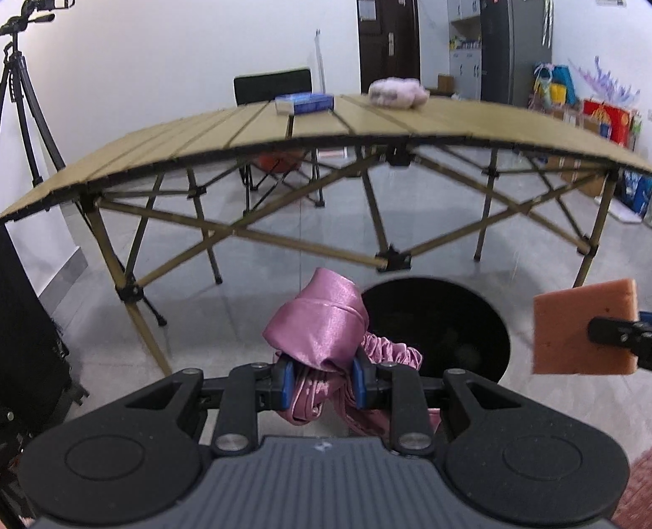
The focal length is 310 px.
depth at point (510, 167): 187.7 centimeters.
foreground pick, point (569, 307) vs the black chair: Point (569, 307).
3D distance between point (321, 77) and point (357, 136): 176.0 centimeters.
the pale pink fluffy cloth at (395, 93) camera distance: 40.7 centimeters.
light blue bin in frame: N.
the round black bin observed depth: 48.5 centimeters.
